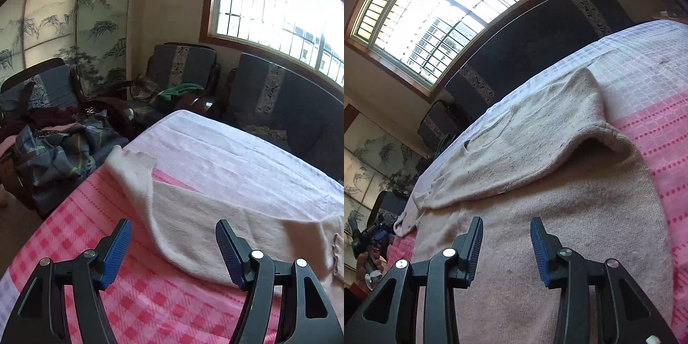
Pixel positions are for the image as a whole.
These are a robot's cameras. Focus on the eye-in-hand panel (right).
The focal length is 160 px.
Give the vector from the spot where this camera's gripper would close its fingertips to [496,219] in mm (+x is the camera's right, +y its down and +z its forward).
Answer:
(-14, 11, 55)

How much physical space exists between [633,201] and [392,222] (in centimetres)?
181.0

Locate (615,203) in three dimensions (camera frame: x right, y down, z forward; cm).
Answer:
(7.4, 2.2, 10.1)

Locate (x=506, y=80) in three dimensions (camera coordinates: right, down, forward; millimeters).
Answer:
(-64, -690, 1085)

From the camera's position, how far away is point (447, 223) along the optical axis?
0.245 m

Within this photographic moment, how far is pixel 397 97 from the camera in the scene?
141.5 cm

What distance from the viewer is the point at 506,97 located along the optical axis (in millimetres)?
430

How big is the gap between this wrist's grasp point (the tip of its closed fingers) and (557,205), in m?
0.047

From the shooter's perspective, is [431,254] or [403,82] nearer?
[431,254]

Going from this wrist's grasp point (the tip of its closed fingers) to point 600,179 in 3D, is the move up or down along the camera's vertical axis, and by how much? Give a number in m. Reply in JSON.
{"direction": "up", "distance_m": 0.038}

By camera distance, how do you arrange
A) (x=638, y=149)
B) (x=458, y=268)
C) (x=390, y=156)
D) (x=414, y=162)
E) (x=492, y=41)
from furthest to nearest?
1. (x=414, y=162)
2. (x=390, y=156)
3. (x=492, y=41)
4. (x=638, y=149)
5. (x=458, y=268)

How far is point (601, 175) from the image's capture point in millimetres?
121

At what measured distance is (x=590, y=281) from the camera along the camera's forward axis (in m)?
0.063

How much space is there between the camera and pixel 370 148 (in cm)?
144.5

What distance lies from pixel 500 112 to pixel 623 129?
1.058 ft

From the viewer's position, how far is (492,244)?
163mm

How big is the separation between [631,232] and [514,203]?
0.122 m

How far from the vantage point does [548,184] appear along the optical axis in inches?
6.15

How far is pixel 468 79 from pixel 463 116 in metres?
0.429

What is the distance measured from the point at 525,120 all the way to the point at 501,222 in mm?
169

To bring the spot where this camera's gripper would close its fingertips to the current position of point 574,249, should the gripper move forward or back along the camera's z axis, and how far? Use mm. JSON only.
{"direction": "back", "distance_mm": 24}

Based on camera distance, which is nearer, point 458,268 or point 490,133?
point 458,268

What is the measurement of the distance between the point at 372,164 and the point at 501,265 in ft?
7.332

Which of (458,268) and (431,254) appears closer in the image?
(458,268)

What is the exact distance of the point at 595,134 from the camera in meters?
0.123

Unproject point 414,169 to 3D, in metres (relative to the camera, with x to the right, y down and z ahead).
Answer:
(-1.355, -0.045, 1.875)

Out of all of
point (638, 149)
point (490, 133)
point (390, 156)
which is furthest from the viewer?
point (390, 156)
